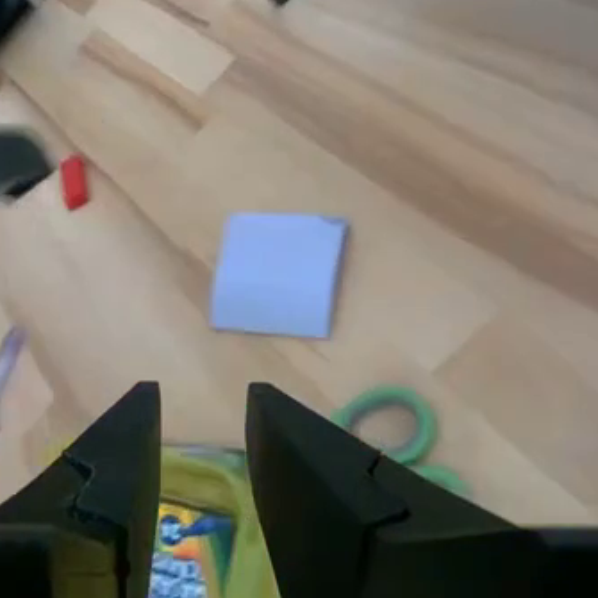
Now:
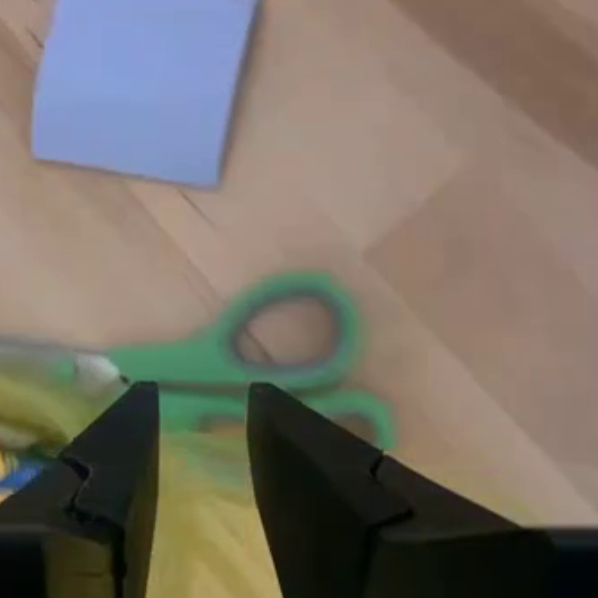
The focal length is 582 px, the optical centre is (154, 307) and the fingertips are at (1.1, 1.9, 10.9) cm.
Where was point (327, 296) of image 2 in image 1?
[408, 402]
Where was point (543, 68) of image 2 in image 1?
[545, 253]
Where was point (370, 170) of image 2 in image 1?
[431, 320]
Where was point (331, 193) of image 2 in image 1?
[405, 336]
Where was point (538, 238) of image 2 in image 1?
[556, 356]
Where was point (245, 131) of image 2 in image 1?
[345, 304]
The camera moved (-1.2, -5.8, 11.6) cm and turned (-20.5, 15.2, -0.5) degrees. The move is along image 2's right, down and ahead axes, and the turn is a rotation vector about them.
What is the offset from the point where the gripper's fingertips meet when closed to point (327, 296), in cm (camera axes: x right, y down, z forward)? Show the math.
Same point in image 1: (408, 402)
Lens distortion: small
Without the rotation = (408, 402) rotated by (20.5, -15.2, 0.5) degrees = (239, 192)
Parallax in y = 192 - 296 = -104 px
Pixels from centre = 192 - 307 = -115 px
Depth = (focal length · move down - pixels from centre · move ahead) / parallax = (582 · (-5.8) - (-115) · 11.6) / (-104) = (-3375.6 - (-1334)) / (-104) = -2041.6 / (-104) = 19.6 cm
Right of the camera = (x - centre x) · depth / focal length = (327 - 154) · 19.6 / 582 = 5.8 cm
Down from the camera = (y - centre y) · depth / focal length = (296 - 307) · 19.6 / 582 = -0.4 cm
From the fingertips = (right, down, depth) - fingertips = (5.8, -0.4, 19.6) - (1.1, 1.9, 10.9) = (4.7, -2.3, 8.7) cm
Is that point where the fingertips would close? no
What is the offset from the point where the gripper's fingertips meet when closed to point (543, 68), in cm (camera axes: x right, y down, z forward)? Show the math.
Same point in image 1: (545, 253)
Lens distortion: small
Without the rotation = (545, 253) rotated by (20.5, -15.2, 0.5) degrees = (376, 51)
Parallax in x = 376 - 543 = -167 px
Pixels from centre = 376 - 154 = 222 px
Depth = (focal length · move right - pixels from centre · move ahead) / parallax = (582 · (-1.2) - 222 · 11.6) / (-167) = (-698.4 - 2575.2) / (-167) = -3273.6 / (-167) = 19.6 cm
Right of the camera ≈ 13.3 cm
Down from the camera ≈ -8.2 cm
From the fingertips = (right, down, depth) - fingertips = (13.3, -8.2, 19.6) - (1.1, 1.9, 10.9) = (12.2, -10.1, 8.7) cm
Is that point where the fingertips would close? no
